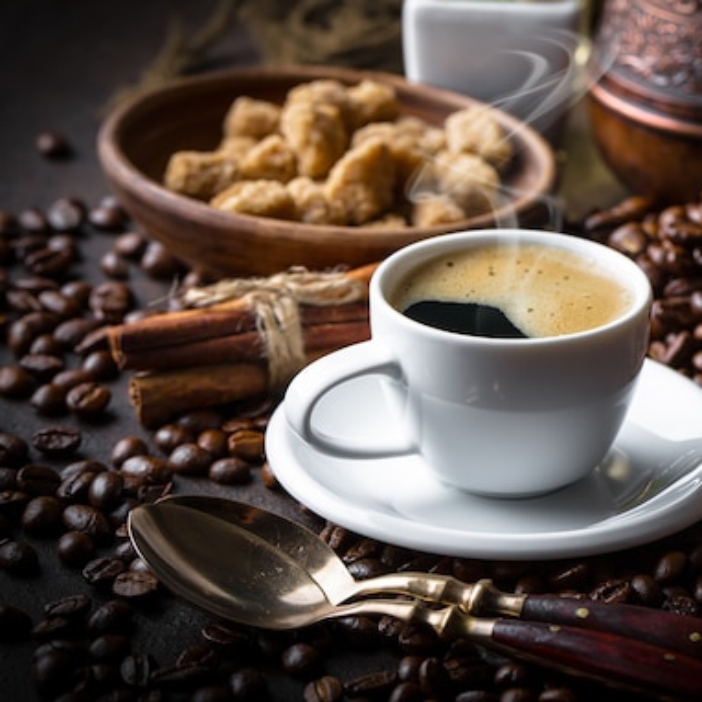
Input: How far is the white coffee cup at x=493, y=379 to the wooden bowl at x=263, y=236 in cm?
Output: 14.4
Input: Judging by the image, how wide do you think the white coffee cup at x=493, y=379 is in cm?
Output: 6.7
Input: Figure out the length of the wooden bowl at x=263, y=236. [cm]
Output: 14.4
